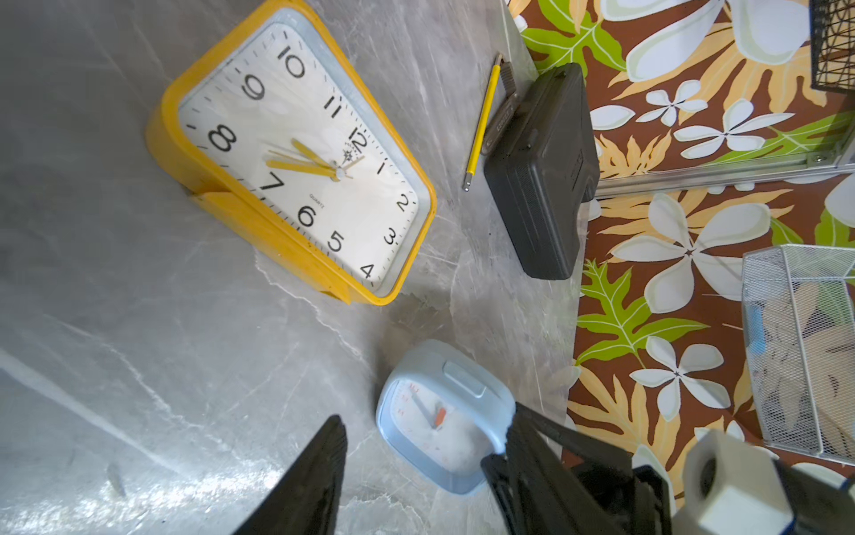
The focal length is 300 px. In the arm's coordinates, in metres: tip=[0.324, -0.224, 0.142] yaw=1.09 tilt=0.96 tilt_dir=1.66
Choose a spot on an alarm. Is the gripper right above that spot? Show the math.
Alarm: at (423, 431)
Where the gripper would land: (260, 355)
Gap right in the picture ≈ 0.100 m
Gap up in the picture ≈ -0.070 m
Picture right, in the arm's axes = (cos(yaw), sin(yaw)) = (cos(1.09), sin(1.09)) = (0.462, 0.887)
Picture up, in the arm's axes = (-sin(yaw), cos(yaw)) = (-0.887, 0.462)
Move = gap right × picture right + gap up × picture up = 0.100 × (0.462, 0.887) + (-0.070) × (-0.887, 0.462) = (0.108, 0.056) m
Goal = tip + move = (0.324, -0.224) + (0.108, 0.056) = (0.432, -0.168) m
Length of the move = √(0.108² + 0.056²) = 0.122 m
Lined up (within 0.02 m)? 0.122 ≥ 0.02, so no
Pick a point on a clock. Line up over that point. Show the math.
Clock: at (271, 130)
Where the gripper would land: (260, 355)
Gap right in the picture ≈ -0.005 m (measured in the arm's xy plane; from this camera angle, the point appears right of the landing spot)
Gap up in the picture ≈ 0.114 m
Picture right, in the arm's axes = (cos(yaw), sin(yaw)) = (cos(1.09), sin(1.09)) = (0.462, 0.887)
Picture up, in the arm's axes = (-sin(yaw), cos(yaw)) = (-0.887, 0.462)
Move = gap right × picture right + gap up × picture up = -0.005 × (0.462, 0.887) + 0.114 × (-0.887, 0.462) = (-0.103, 0.048) m
Goal = tip + move = (0.324, -0.224) + (-0.103, 0.048) = (0.221, -0.176) m
Length of the move = √((-0.103)² + 0.048²) = 0.114 m
Already lined up (within 0.02 m)? 0.114 ≥ 0.02, so no
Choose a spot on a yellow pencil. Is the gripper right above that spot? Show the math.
Yellow pencil: at (494, 75)
Where the gripper would land: (260, 355)
Gap right in the picture ≈ 0.259 m
Gap up in the picture ≈ 0.259 m
Picture right, in the arm's axes = (cos(yaw), sin(yaw)) = (cos(1.09), sin(1.09)) = (0.462, 0.887)
Picture up, in the arm's axes = (-sin(yaw), cos(yaw)) = (-0.887, 0.462)
Move = gap right × picture right + gap up × picture up = 0.259 × (0.462, 0.887) + 0.259 × (-0.887, 0.462) = (-0.110, 0.349) m
Goal = tip + move = (0.324, -0.224) + (-0.110, 0.349) = (0.214, 0.125) m
Length of the move = √((-0.110)² + 0.349²) = 0.366 m
Lined up (within 0.02 m)? 0.366 ≥ 0.02, so no
